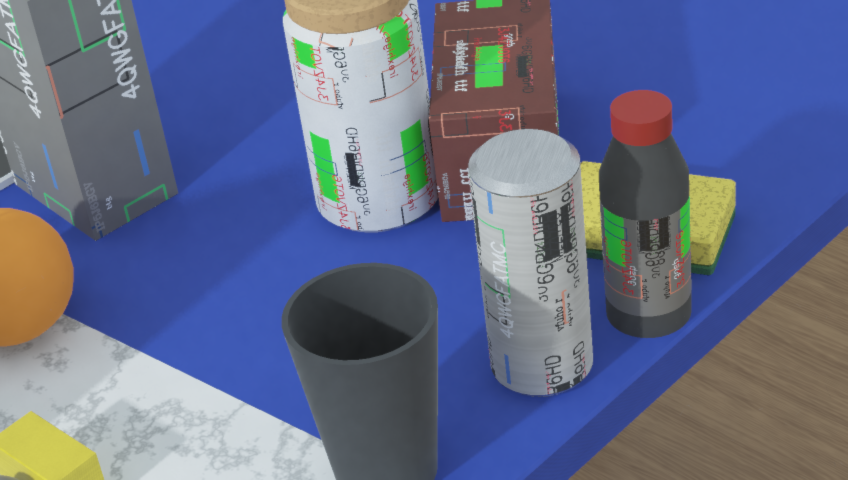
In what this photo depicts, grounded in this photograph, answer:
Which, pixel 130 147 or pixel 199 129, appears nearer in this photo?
pixel 130 147

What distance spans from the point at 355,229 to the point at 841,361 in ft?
3.41

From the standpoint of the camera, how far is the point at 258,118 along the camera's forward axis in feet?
3.62

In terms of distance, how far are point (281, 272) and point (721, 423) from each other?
962 mm

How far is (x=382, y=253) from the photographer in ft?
3.20

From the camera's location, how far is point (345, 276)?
2.634 feet

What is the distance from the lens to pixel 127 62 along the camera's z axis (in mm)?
979

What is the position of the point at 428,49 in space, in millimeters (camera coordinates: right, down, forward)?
(3, -129, 1149)

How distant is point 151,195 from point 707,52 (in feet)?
1.22

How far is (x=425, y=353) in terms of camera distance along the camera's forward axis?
2.511 ft

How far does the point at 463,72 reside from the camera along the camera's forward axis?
98.5cm

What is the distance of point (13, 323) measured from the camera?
91.0 cm

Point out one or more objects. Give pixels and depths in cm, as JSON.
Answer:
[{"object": "cup", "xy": [375, 394], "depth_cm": 76.1}, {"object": "bottle", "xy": [645, 219], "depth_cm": 84.6}]

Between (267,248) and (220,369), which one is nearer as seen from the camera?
(220,369)

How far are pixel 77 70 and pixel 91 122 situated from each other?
0.04 meters

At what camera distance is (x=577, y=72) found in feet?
3.63

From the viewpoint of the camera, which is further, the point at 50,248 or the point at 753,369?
the point at 753,369

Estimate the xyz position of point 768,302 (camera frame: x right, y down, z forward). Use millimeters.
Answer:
(400, 73, 1977)
